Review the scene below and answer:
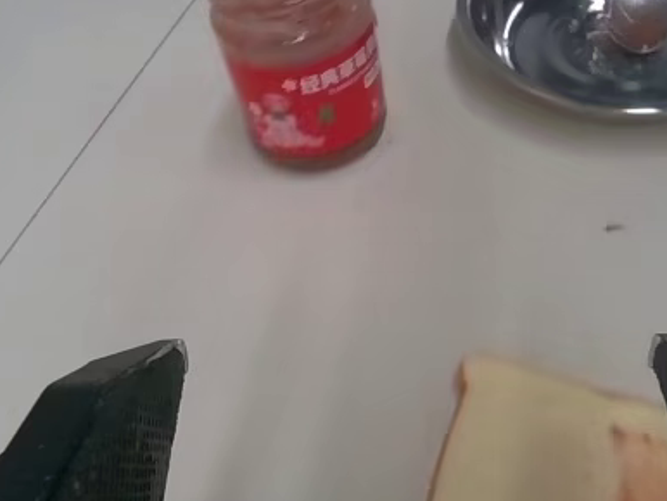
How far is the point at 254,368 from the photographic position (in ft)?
0.752

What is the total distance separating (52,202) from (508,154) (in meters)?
0.193

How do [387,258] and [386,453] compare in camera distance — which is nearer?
[386,453]

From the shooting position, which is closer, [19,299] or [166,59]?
[19,299]

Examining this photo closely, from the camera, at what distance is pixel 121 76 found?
1.140 ft

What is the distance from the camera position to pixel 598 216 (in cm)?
24.7

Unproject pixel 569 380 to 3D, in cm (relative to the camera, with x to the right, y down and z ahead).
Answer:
(7.1, 3.9, 20.1)

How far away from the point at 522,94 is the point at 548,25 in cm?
4.4

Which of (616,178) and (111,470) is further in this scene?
(616,178)

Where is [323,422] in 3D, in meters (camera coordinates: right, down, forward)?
(-0.003, 0.054, 0.212)

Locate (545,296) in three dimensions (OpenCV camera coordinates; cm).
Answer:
(7.2, 1.6, 22.9)

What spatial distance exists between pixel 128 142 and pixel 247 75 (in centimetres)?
9.2

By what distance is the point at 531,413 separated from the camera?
19.6 centimetres

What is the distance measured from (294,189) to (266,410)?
0.098 m

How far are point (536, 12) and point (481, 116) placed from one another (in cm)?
6.7

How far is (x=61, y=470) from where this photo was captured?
2.55 inches

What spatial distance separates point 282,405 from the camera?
0.716ft

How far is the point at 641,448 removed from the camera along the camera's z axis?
0.183 metres

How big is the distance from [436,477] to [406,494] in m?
0.010

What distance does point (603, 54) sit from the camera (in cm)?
29.7

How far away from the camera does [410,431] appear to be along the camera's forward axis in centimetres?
20.5

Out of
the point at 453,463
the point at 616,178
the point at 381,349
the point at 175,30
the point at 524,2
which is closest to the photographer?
the point at 453,463

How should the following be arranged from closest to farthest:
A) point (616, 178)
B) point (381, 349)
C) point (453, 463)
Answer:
point (453, 463)
point (381, 349)
point (616, 178)
